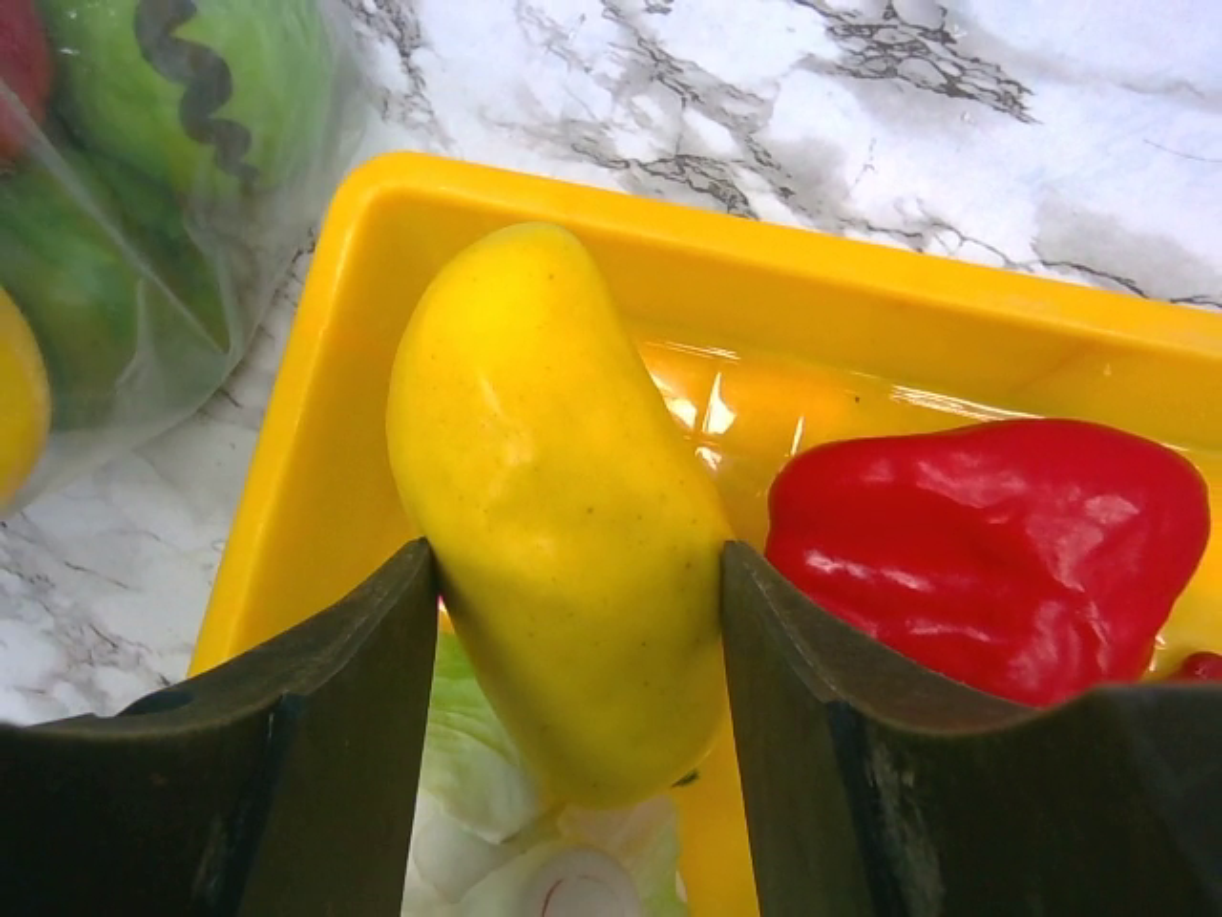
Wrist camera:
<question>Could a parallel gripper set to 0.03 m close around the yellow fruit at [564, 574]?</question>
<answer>No.</answer>
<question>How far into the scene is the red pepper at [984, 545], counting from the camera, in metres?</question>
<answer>0.160</answer>
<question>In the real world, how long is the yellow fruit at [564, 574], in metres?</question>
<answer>0.108</answer>
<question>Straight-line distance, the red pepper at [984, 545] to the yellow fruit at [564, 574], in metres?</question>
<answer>0.093</answer>
